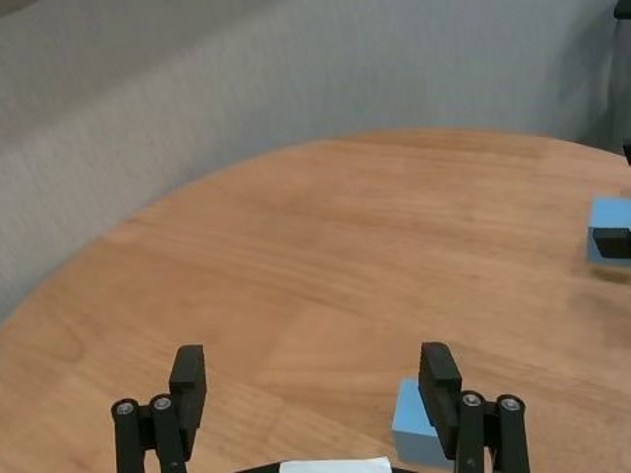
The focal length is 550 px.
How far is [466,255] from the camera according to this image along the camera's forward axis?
1.292ft

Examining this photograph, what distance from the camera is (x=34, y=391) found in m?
0.386

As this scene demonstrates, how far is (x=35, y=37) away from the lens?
41.7cm

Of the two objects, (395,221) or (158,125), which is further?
(158,125)

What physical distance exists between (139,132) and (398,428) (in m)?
0.370

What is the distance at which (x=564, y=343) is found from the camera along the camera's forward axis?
32.5cm

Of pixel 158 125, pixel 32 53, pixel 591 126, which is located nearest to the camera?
pixel 32 53

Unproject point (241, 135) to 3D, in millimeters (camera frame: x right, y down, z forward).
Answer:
(-82, -112, 598)

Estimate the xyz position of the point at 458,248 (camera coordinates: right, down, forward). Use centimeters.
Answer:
(10.1, 0.8, 40.0)

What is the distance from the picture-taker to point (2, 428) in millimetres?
366

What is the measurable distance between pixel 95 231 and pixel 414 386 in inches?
13.97

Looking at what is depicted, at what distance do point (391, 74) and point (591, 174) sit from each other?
0.373 m

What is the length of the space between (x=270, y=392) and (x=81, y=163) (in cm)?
28.2

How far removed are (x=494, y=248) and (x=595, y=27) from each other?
0.978 metres

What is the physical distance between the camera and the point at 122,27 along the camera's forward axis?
18.25 inches

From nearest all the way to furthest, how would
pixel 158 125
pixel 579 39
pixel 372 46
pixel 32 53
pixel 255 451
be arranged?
pixel 255 451 < pixel 32 53 < pixel 158 125 < pixel 372 46 < pixel 579 39

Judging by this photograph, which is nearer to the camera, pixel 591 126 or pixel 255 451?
pixel 255 451

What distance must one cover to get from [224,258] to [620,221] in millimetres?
282

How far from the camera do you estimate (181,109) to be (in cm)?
53.5

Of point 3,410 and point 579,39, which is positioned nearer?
point 3,410

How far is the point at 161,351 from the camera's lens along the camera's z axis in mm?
388

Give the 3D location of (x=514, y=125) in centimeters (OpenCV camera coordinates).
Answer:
(36.9, -20.8, 103.8)

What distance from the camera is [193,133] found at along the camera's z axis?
555 millimetres
